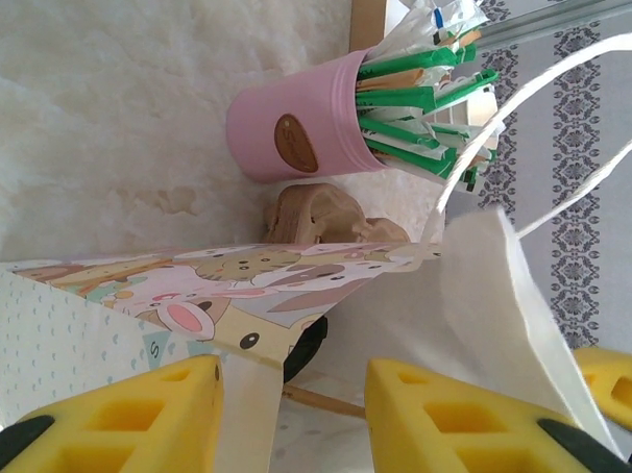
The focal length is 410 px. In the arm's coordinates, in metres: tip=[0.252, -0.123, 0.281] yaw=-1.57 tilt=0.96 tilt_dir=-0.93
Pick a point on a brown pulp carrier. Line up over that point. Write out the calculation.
Brown pulp carrier: at (319, 215)
Spot straight below the gripper: (60, 311)
Gap right in the picture ≈ 0.253 m
Gap up in the picture ≈ 0.065 m
Picture right, in the arm's axes = (cos(yaw), sin(yaw)) = (cos(-1.57), sin(-1.57)) = (0.001, -1.000)
Picture up, in the arm's axes = (-sin(yaw), cos(yaw)) = (1.000, 0.001)
Move = gap right * picture right + gap up * picture up = 0.253 * (0.001, -1.000) + 0.065 * (1.000, 0.001) = (0.065, -0.253) m
New position = tip + move = (0.252, -0.123) + (0.065, -0.253) = (0.317, -0.376) m
Length of the move = sqrt(0.065^2 + (-0.253)^2) = 0.261 m
Lined up before moving (within 0.02 m)? 0.261 >= 0.02, so no
